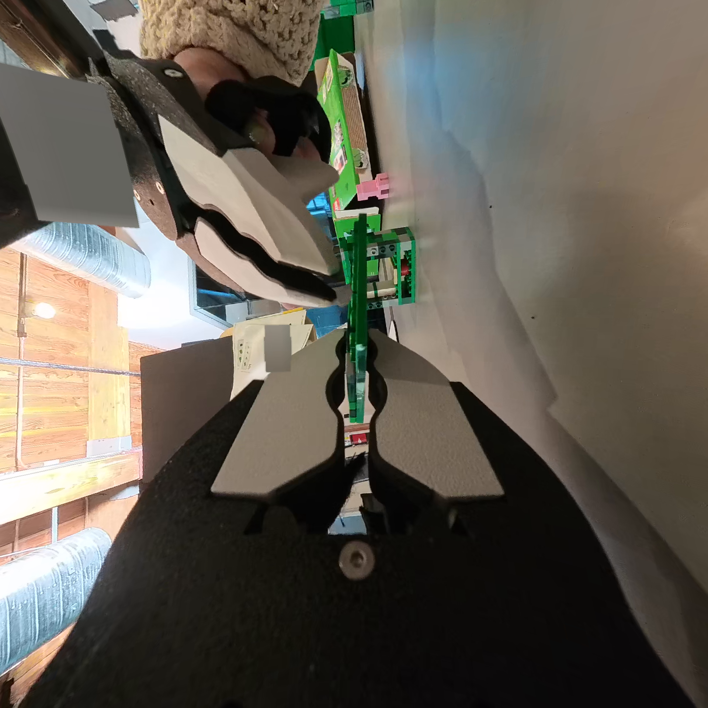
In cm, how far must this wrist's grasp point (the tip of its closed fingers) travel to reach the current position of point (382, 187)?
29.0

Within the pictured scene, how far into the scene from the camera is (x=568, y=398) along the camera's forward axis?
0.273 feet

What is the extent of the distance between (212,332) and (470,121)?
3806 millimetres

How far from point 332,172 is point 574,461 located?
0.150 metres

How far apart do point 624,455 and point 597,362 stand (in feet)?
0.070

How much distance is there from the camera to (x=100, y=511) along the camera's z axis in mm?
2610

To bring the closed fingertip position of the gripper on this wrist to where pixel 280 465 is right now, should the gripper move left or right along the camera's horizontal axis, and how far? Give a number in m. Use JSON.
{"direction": "left", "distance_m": 0.018}

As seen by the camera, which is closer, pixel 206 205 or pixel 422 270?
pixel 206 205

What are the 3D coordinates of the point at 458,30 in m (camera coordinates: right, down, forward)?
(0.042, -0.131, 0.120)

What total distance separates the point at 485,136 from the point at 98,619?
16.3 centimetres

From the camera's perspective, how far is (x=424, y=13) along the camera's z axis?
0.515 ft

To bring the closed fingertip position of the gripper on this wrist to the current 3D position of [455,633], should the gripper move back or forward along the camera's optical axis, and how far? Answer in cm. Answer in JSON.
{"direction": "back", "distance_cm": 10.2}

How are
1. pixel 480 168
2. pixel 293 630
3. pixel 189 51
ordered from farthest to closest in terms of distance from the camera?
pixel 189 51
pixel 480 168
pixel 293 630

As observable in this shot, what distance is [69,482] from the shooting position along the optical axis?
1998 mm

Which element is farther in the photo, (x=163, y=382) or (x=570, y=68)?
(x=163, y=382)

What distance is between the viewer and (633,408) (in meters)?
0.063

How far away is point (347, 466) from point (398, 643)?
1.085 m

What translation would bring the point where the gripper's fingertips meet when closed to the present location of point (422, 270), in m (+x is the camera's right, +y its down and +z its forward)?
(0.056, -0.059, 0.100)

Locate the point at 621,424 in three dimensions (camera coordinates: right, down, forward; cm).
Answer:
(6.0, 1.6, 6.6)

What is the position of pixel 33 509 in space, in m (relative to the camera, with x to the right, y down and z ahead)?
(-1.901, 0.924, 1.761)

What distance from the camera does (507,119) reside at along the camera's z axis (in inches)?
3.70

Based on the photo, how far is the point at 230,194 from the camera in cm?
11.6

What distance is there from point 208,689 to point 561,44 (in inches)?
5.31

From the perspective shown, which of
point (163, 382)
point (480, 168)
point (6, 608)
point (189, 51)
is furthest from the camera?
point (6, 608)

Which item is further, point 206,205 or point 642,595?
point 206,205

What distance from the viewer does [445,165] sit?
15.6cm

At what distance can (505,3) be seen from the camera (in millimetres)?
87
